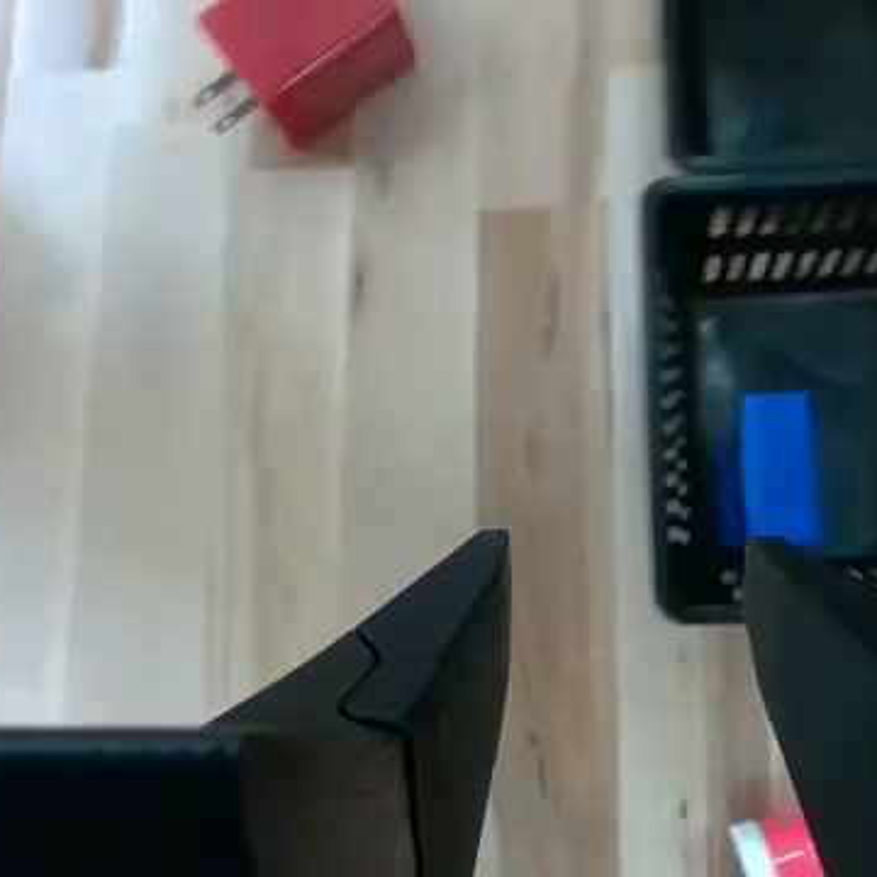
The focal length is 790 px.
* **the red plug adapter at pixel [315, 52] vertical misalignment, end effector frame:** 8.8 cm up
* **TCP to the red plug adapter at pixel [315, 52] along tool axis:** 18.5 cm
